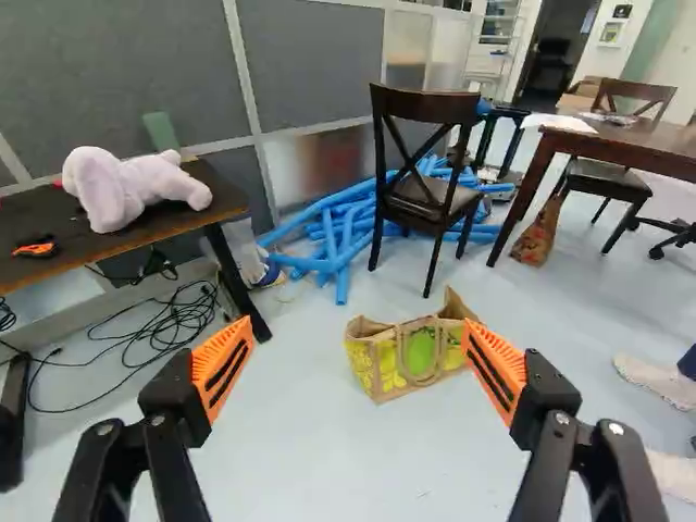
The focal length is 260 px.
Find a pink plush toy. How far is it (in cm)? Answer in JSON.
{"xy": [114, 189], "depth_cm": 60.8}
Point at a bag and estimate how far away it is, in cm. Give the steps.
Pixel: (533, 247)
Endpoints: (524, 264), (555, 195)
Apparent size = sqrt((555 - 524)^2 + (264 - 195)^2) = 76 px
True size: about 46.5 cm
Depth = focal length * true size / apparent size = 260 * 46.5 / 76 = 159.1 cm
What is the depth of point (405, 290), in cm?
142.0
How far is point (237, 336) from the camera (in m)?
0.15
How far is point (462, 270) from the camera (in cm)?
155.4
